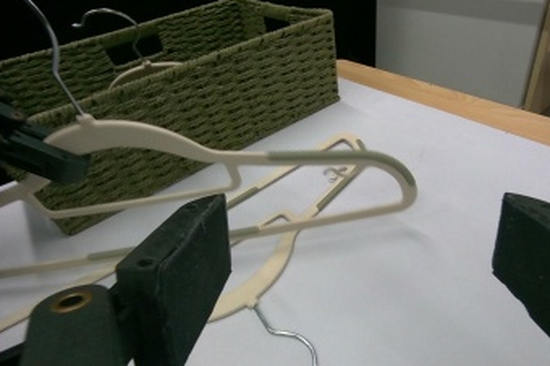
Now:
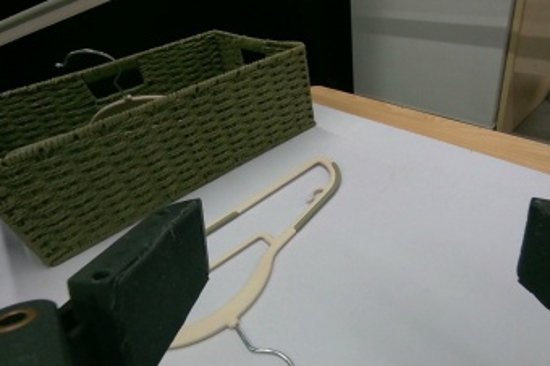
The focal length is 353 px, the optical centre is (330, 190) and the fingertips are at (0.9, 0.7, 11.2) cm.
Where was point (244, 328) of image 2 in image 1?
[263, 308]
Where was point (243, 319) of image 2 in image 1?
[262, 299]
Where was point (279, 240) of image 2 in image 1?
[300, 218]
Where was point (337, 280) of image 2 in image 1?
[361, 264]
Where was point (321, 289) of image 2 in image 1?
[344, 271]
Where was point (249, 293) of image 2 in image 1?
[270, 273]
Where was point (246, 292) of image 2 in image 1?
[266, 271]
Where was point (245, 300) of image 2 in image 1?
[265, 279]
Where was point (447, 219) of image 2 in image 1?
[480, 204]
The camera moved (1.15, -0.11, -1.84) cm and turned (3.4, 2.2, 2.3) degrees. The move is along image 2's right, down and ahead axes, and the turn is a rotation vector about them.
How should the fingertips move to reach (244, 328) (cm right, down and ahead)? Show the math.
In image 1: (263, 308)
Lens distortion: small
With the camera's turn undone = (263, 308) rotated by (-3.4, -2.2, -2.3) degrees = (253, 336)
Shift in x = 253 − 244 = 9 px, too small to triangulate
Depth by eye ≈ 27.7 cm
Right of the camera = (x − centre x) × depth ÷ focal length = (244 − 330) × 27.7 ÷ 353 = -6.7 cm
Down from the camera = (y − centre y) × depth ÷ focal length = (328 − 190) × 27.7 ÷ 353 = 10.8 cm
Offset = (right, down, depth) − fingertips = (-6.7, 10.8, 27.7) − (0.9, 0.7, 11.2) = (-7.6, 10.1, 16.5) cm
Would the fingertips close on that exact spot? no
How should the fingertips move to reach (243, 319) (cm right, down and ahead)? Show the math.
In image 1: (262, 299)
Lens distortion: small
With the camera's turn undone = (262, 299) rotated by (-3.4, -2.2, -2.3) degrees = (251, 326)
Shift in x = 251 − 243 = 8 px, too small to triangulate
Depth by eye ≈ 28.4 cm
Right of the camera = (x − centre x) × depth ÷ focal length = (243 − 330) × 28.4 ÷ 353 = -7.0 cm
Down from the camera = (y − centre y) × depth ÷ focal length = (319 − 190) × 28.4 ÷ 353 = 10.4 cm
Offset = (right, down, depth) − fingertips = (-7.0, 10.4, 28.4) − (0.9, 0.7, 11.2) = (-7.9, 9.7, 17.2) cm
Would the fingertips close on that exact spot? no
